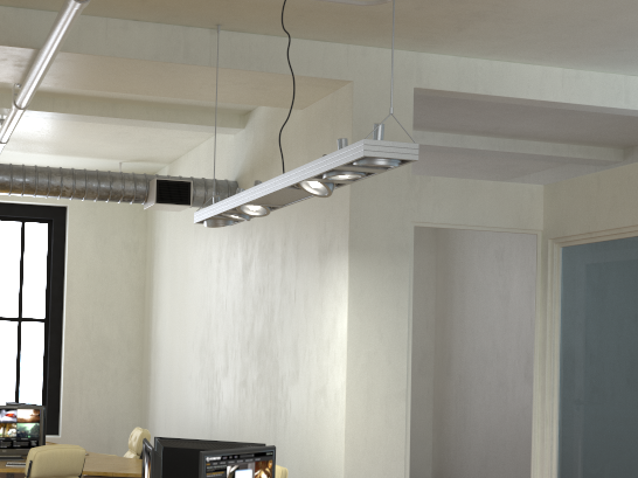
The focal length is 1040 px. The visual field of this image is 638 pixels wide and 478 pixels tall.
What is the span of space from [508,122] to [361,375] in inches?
165

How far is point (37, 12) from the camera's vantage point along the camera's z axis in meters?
7.72

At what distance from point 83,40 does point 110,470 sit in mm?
4132

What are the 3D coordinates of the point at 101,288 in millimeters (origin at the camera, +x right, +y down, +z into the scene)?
(-3113, 692, 14609)

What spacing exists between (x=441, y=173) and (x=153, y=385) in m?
4.87

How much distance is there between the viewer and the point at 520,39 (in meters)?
8.67

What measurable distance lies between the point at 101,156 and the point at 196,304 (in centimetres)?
255

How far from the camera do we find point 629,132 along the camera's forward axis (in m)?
12.1

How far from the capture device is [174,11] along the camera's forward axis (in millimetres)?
7830

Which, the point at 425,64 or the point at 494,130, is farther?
the point at 494,130

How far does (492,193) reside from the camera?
9.12 metres

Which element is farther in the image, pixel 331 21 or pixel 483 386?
pixel 483 386

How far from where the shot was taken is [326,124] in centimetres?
914

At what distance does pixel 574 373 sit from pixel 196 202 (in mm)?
4283

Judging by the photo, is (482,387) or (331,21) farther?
(482,387)

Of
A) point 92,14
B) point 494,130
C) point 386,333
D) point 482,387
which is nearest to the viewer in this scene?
point 92,14

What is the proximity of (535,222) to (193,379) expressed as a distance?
192 inches

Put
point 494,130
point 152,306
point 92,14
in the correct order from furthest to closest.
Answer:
point 152,306 → point 494,130 → point 92,14

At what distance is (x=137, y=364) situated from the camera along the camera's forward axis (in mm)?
14710

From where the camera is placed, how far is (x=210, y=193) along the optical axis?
11.1 m

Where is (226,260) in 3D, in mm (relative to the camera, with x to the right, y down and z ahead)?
(-1027, 230, 11460)

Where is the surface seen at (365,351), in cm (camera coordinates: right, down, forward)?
(36, 91, 852)

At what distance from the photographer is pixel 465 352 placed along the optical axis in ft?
51.8
